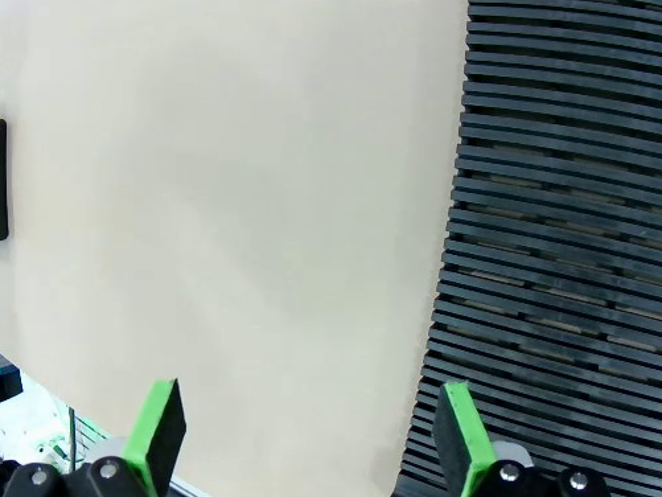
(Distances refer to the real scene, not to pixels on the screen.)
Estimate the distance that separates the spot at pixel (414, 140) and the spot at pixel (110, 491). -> 23.1 centimetres
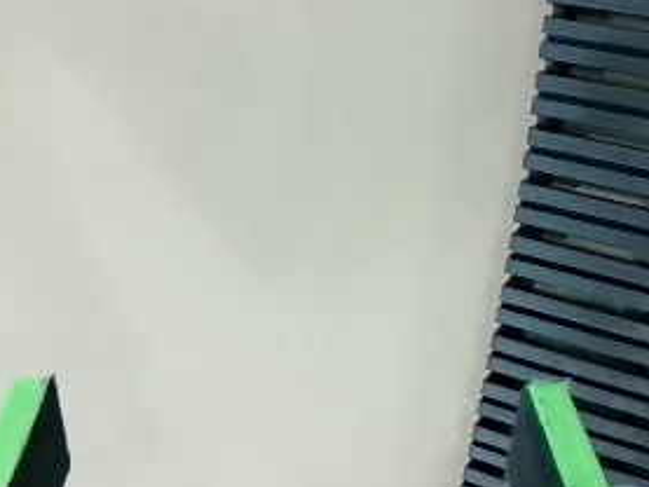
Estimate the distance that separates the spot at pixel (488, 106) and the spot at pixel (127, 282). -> 17.9 centimetres
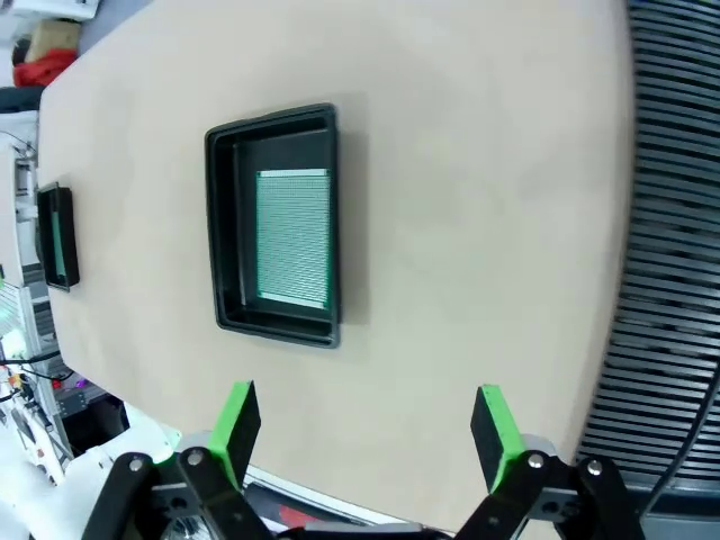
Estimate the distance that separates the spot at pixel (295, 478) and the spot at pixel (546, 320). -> 32.3 centimetres
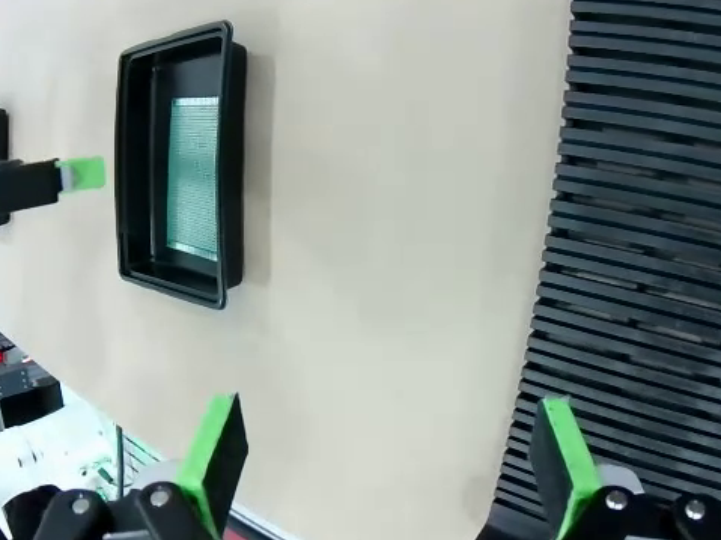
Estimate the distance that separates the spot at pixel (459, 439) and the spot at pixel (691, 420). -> 13.5 centimetres
